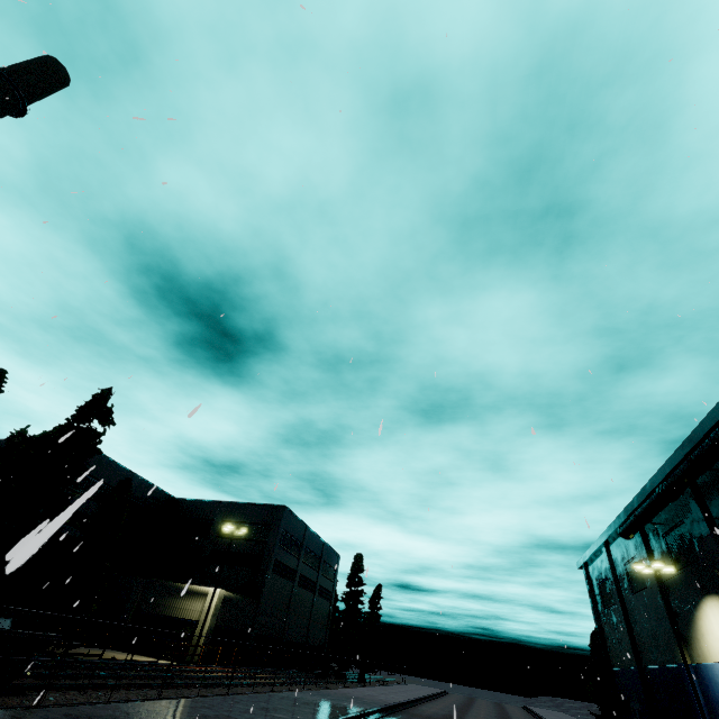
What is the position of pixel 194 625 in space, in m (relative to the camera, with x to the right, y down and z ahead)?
(-13.97, 22.55, 30.52)

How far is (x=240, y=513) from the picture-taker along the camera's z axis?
44.7m

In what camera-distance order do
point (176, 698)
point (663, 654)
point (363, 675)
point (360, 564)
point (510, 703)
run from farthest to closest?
point (360, 564) → point (510, 703) → point (363, 675) → point (663, 654) → point (176, 698)

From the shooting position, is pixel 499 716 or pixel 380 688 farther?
pixel 380 688

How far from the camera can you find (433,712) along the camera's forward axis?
90.6ft

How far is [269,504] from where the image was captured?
146 ft

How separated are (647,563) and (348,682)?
30802 mm

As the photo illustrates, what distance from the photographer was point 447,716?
1069 inches

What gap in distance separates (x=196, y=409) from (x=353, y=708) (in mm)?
26130

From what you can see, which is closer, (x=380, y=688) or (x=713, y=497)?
(x=713, y=497)

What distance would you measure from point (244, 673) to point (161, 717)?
21.4 m

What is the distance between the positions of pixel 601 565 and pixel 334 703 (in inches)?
1432

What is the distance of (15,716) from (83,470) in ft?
53.1

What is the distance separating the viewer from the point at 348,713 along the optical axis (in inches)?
701

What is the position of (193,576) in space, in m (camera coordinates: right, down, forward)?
(-18.84, 24.72, 40.88)

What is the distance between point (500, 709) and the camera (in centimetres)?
4281

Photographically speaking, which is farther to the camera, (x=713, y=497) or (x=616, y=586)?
(x=616, y=586)

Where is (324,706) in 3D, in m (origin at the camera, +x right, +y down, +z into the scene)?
(-1.88, 18.45, 19.14)

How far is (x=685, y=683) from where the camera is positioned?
2525cm

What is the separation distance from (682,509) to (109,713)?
3371cm

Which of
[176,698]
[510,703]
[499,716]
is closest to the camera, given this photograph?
[176,698]

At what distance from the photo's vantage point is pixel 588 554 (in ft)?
141

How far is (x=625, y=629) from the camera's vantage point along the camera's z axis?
34.8m
